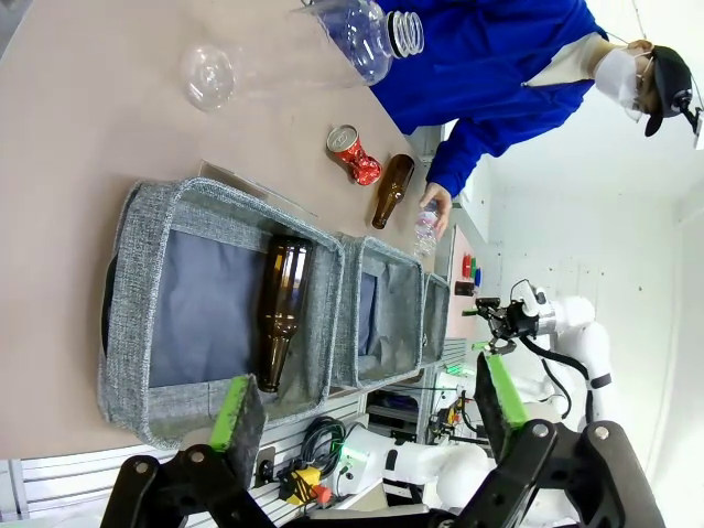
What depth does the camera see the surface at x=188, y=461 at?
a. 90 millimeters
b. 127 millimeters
a
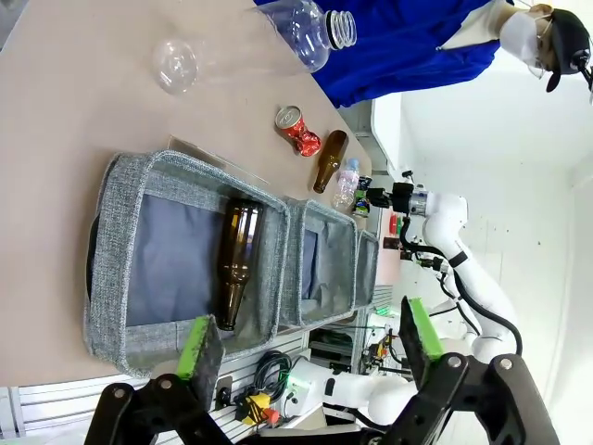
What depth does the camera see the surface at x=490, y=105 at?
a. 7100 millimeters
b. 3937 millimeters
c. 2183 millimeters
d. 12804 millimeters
c
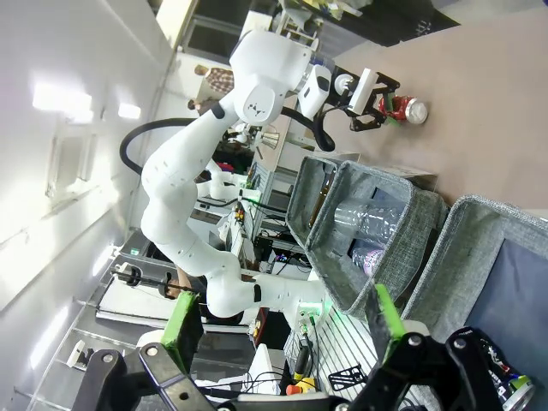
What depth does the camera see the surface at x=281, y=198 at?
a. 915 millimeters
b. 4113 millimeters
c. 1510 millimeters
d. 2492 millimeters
d
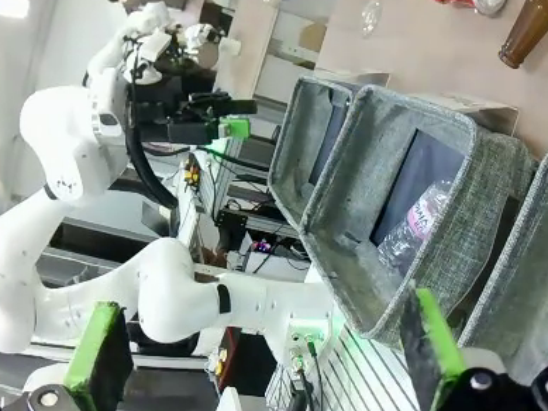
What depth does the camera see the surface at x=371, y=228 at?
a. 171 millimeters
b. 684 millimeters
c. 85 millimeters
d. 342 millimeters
b
